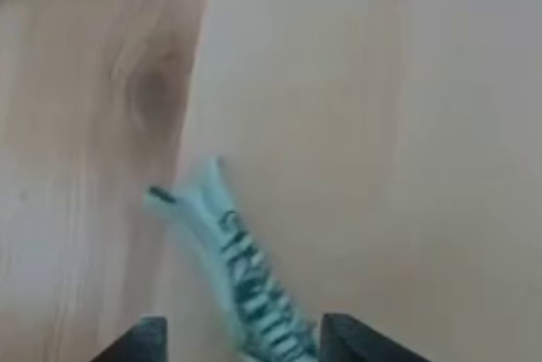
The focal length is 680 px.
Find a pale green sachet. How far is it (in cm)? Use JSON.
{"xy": [271, 329], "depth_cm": 13.1}
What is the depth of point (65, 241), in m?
0.145
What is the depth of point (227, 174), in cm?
14.4
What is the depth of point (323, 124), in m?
0.143
